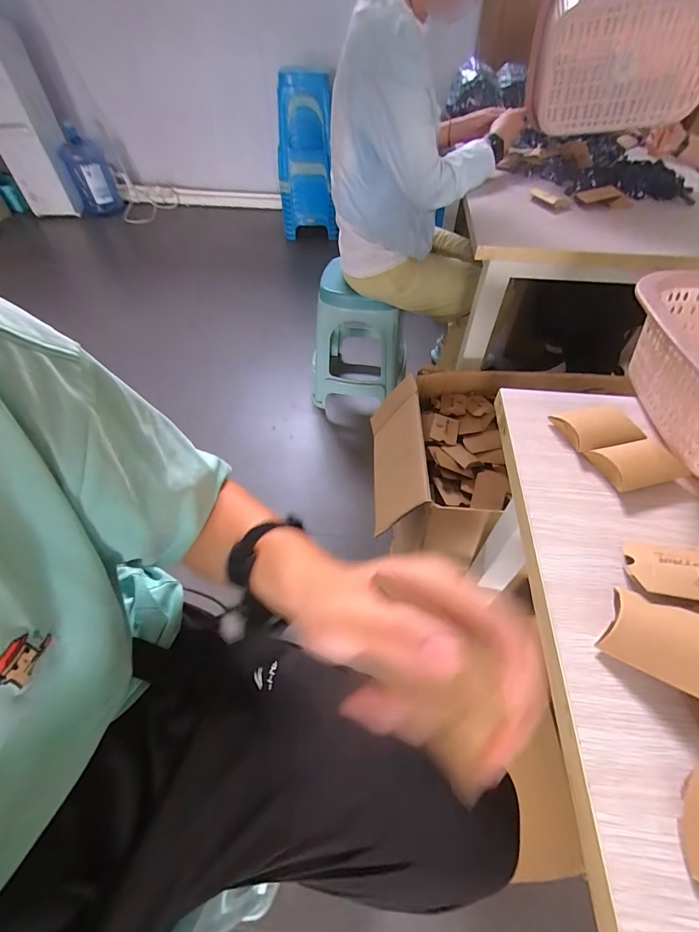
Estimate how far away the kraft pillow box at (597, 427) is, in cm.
40.6
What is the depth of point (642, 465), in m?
0.363
